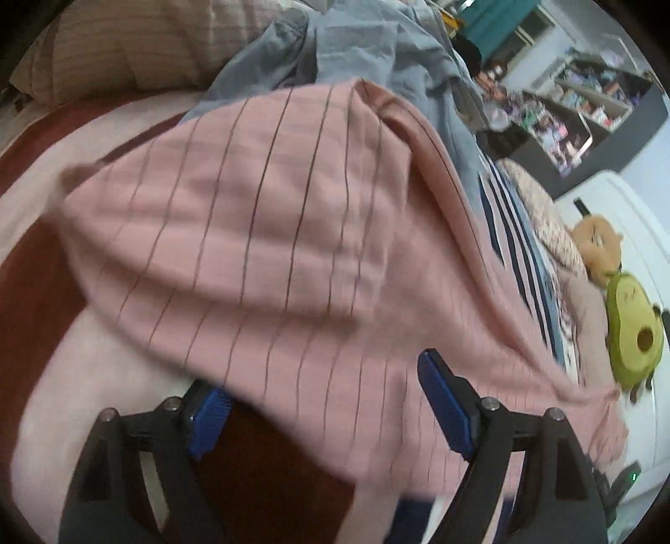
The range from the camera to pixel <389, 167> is 10.2 centimetres.
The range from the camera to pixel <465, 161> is 18.3 centimetres.
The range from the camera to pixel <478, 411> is 6.7 centimetres.
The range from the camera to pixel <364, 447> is 10.4 centimetres.
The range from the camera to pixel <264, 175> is 8.2 centimetres.
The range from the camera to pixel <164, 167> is 7.6 centimetres.
